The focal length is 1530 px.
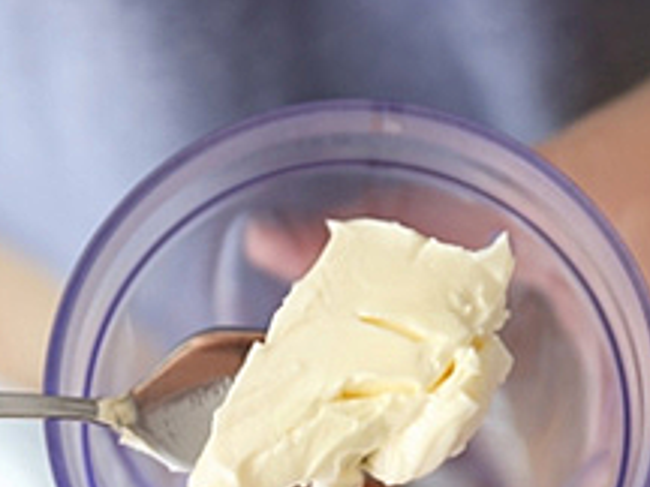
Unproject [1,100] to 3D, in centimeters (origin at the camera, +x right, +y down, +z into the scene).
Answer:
(-11, -5, 52)

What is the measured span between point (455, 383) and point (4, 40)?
241 millimetres

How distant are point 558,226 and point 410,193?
35 mm

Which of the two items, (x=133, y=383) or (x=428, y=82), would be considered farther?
(x=428, y=82)

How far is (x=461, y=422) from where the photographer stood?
0.31 meters

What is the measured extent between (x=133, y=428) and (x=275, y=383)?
0.12 feet

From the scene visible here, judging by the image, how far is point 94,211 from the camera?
1.77 ft

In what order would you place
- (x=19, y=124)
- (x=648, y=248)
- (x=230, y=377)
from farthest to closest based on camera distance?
1. (x=19, y=124)
2. (x=648, y=248)
3. (x=230, y=377)

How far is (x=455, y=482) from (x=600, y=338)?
0.33 ft

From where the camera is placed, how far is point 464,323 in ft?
1.01

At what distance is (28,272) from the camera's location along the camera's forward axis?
0.57 m

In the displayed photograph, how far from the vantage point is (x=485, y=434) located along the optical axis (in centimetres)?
41

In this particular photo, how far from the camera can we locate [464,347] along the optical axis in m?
0.31

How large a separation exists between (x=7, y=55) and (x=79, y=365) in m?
0.19

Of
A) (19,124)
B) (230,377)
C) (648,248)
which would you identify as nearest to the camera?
(230,377)

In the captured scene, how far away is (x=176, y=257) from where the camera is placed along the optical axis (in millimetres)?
362

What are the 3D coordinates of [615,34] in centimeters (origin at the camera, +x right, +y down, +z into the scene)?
(9, -6, 48)

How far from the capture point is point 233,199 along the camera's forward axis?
14.3 inches

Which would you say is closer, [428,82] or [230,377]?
[230,377]

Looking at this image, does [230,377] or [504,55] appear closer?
[230,377]

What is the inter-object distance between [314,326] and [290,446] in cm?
3

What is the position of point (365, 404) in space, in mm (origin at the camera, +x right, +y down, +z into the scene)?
(8, 32, 307)

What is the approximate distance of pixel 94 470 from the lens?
330 millimetres
